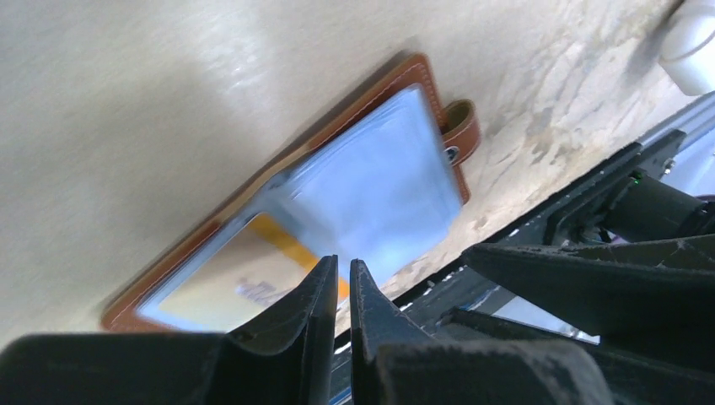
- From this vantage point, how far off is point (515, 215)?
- around 285 millimeters
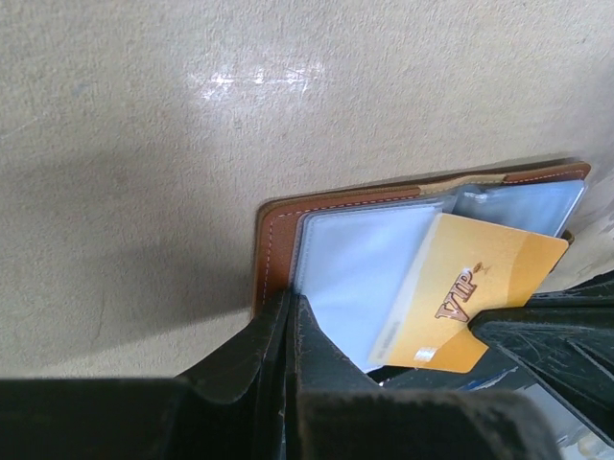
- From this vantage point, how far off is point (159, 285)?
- around 123 millimeters
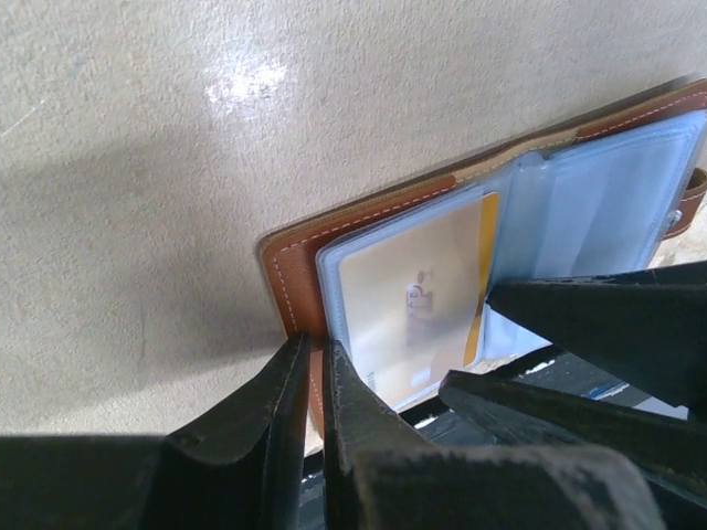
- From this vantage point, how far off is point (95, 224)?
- around 100 millimeters
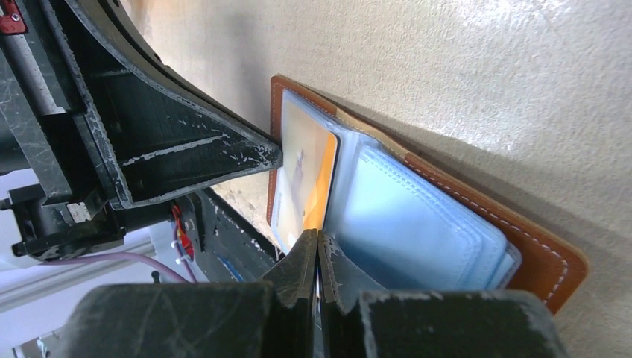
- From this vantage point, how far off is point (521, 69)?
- around 88 millimeters
